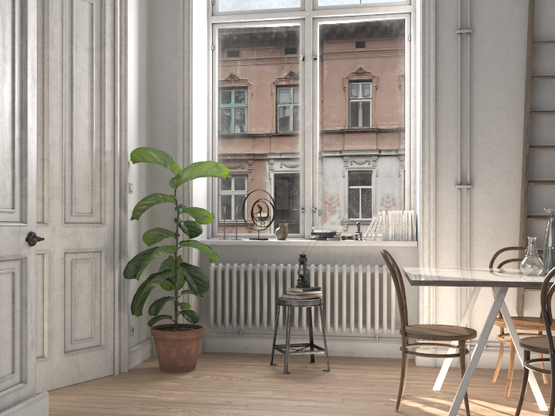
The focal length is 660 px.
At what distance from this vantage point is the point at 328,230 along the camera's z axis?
543 cm

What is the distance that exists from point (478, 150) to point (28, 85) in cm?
322

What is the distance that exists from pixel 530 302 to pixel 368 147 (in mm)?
1786

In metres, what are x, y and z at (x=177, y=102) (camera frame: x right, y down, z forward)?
(-0.80, -0.84, 5.34)

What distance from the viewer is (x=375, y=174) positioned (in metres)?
5.65

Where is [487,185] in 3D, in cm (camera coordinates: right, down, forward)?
(157, -17, 502)

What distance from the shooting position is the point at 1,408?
10.7ft

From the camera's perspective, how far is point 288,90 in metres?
5.77

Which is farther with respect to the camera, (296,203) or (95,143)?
(296,203)

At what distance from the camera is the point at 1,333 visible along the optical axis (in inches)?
130

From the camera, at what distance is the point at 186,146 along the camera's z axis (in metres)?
5.36

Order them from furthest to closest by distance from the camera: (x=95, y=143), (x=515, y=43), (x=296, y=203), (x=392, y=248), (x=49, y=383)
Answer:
1. (x=296, y=203)
2. (x=392, y=248)
3. (x=515, y=43)
4. (x=95, y=143)
5. (x=49, y=383)

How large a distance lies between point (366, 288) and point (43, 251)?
2.45 meters

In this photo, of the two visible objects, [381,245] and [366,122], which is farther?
[366,122]

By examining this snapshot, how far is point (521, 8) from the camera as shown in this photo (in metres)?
5.02

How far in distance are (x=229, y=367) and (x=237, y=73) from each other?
2.55 meters

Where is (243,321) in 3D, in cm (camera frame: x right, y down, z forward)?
(-27, 92, 536)

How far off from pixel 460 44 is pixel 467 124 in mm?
601

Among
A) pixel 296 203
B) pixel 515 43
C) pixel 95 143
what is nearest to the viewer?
pixel 95 143

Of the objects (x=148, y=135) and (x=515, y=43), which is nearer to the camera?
(x=515, y=43)

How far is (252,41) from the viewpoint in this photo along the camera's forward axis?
19.1 feet

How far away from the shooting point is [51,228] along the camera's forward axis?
13.8 ft

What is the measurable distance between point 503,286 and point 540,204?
1833 mm
